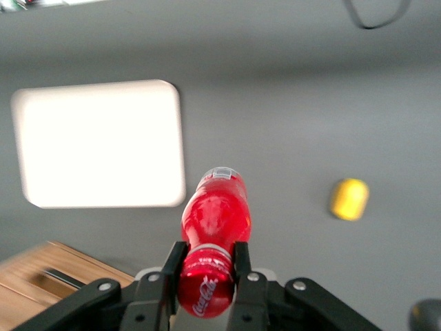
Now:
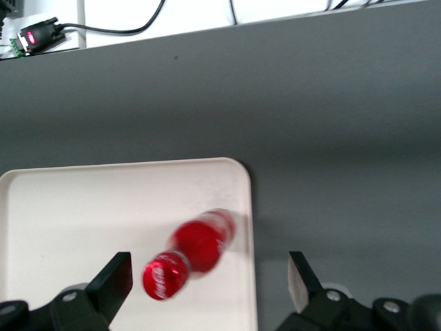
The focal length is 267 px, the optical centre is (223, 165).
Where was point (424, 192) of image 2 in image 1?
[287, 102]
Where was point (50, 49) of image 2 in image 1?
[44, 7]
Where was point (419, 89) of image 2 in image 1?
[287, 36]
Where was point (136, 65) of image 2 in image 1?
[106, 20]
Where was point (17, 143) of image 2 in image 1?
[31, 77]
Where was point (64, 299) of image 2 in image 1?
on the gripper
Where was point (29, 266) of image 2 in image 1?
[50, 157]
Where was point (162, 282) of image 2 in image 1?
moved
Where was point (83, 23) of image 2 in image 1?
out of view
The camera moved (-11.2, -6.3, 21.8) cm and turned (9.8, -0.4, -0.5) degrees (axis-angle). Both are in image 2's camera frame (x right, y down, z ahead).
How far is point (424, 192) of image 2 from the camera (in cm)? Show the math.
In image 1: (287, 102)
Lens distortion: small
Corrected for the turn = (287, 102) rotated by (-9.8, 0.4, 0.5) degrees = (288, 149)
Disparity in x = 288 - 424 = -136 px
Pixels from centre = 288 - 223 = 65 px
Depth = (focal length * move right - pixels from centre * move ahead) / disparity = (267 * (-11.2) - 65 * 21.8) / (-136) = (-2990.4 - 1417) / (-136) = -4407.4 / (-136) = 32.4 cm
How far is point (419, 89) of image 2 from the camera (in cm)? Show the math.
In image 1: (287, 36)
Lens distortion: small
Corrected for the turn = (287, 36) rotated by (-9.8, 0.4, 0.5) degrees = (286, 89)
Disparity in x = 286 - 419 = -133 px
Pixels from centre = 286 - 223 = 63 px
Depth = (focal length * move right - pixels from centre * move ahead) / disparity = (267 * (-11.2) - 63 * 21.8) / (-133) = (-2990.4 - 1373.4) / (-133) = -4363.8 / (-133) = 32.8 cm
